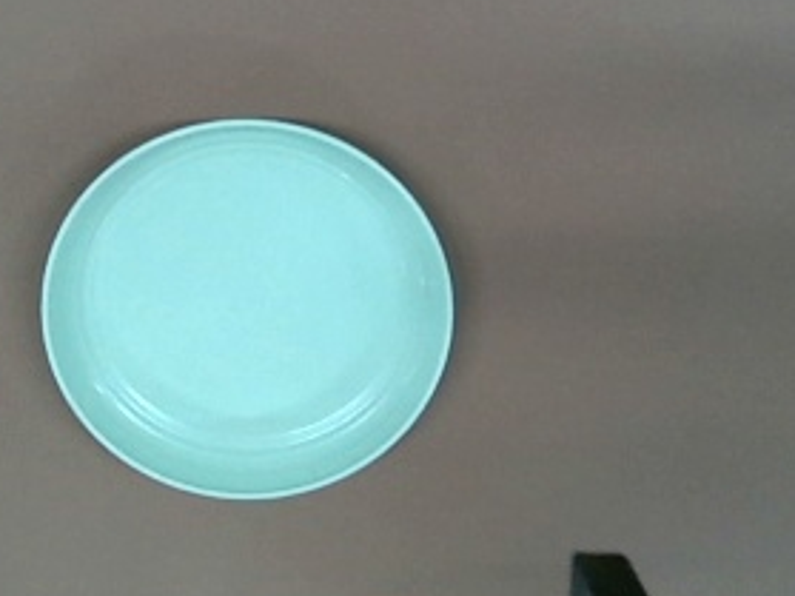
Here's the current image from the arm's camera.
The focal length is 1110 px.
**how wide would u say the empty green plate at 246,309 is
Measure in cm.**
20.0cm, roughly.

**Range to the empty green plate at 246,309 (cm)?**
I'd estimate 55.5cm.

